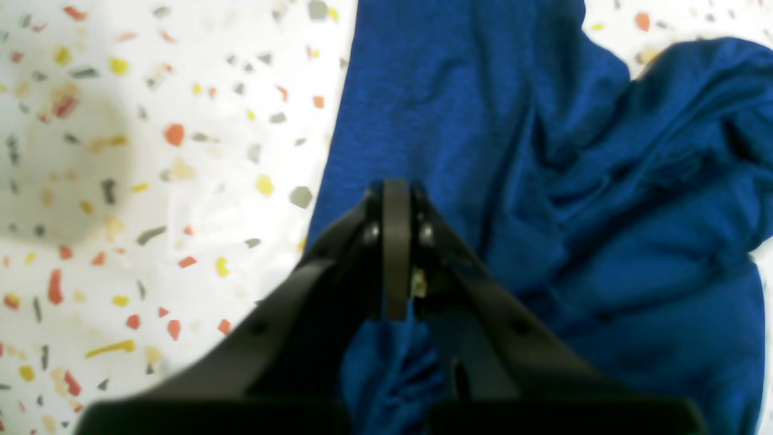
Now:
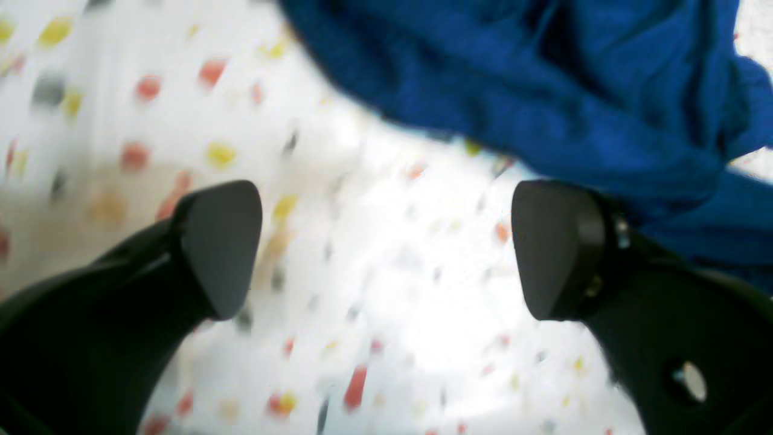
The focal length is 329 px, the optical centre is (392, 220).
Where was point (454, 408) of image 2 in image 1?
out of view
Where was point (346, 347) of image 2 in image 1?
out of view
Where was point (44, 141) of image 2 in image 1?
out of view
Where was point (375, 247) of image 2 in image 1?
out of view
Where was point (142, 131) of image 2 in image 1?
out of view
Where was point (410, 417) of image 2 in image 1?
out of view
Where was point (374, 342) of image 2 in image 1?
out of view
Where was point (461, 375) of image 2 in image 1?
out of view
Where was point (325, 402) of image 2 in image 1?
out of view
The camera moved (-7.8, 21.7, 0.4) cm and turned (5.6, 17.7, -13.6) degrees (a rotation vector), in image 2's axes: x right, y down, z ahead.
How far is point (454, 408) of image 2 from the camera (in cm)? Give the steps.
In image 1: out of view, so can't triangulate
Depth by eye ≈ 17.5 cm
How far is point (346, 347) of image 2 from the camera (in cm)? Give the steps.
In image 1: out of view, so can't triangulate
Depth by eye ≈ 15.6 cm
